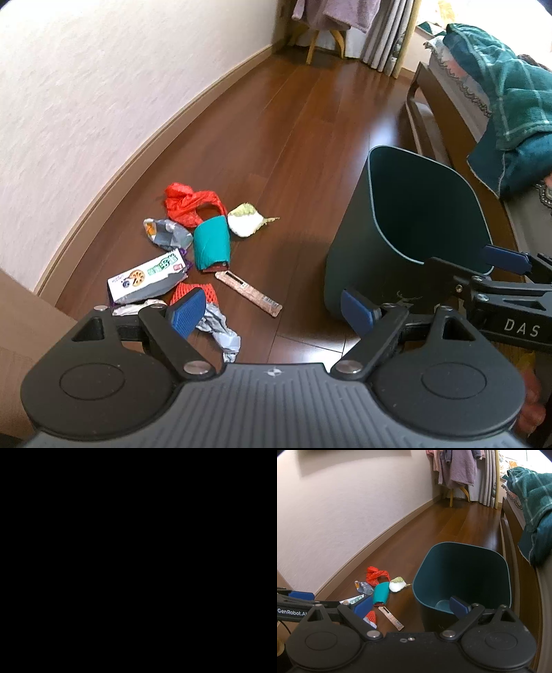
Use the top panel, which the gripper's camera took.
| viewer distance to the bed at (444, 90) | 29 in. |
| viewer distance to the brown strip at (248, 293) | 21 in. |
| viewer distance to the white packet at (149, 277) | 18 in. |
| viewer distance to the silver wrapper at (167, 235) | 22 in. |
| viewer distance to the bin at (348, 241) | 16 in. |
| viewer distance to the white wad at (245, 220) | 24 in. |
